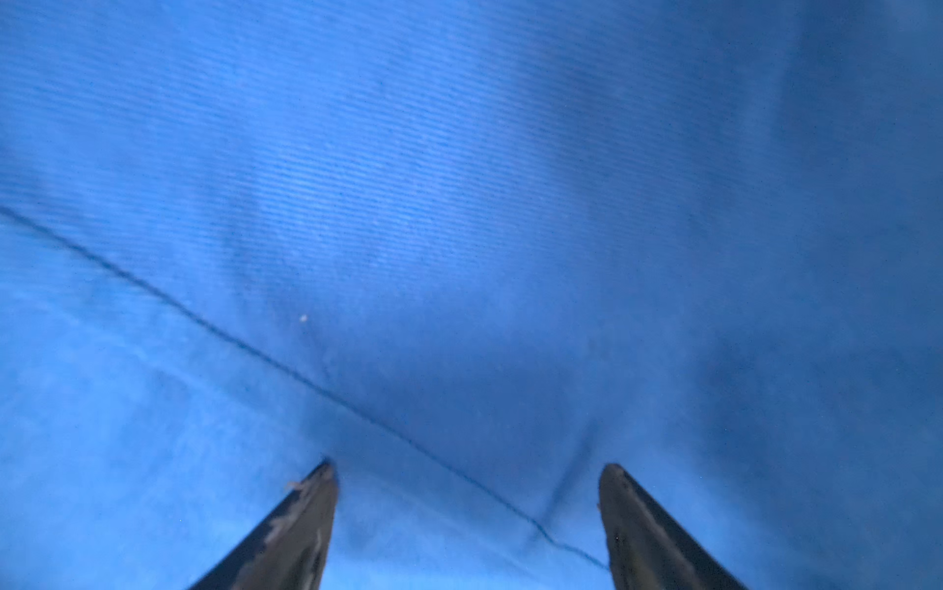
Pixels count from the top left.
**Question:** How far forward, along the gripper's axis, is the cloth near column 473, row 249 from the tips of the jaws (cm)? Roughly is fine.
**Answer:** about 2 centimetres

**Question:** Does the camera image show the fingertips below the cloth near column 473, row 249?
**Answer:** yes

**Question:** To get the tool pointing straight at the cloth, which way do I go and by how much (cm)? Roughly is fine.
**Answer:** right 0 centimetres, up 6 centimetres

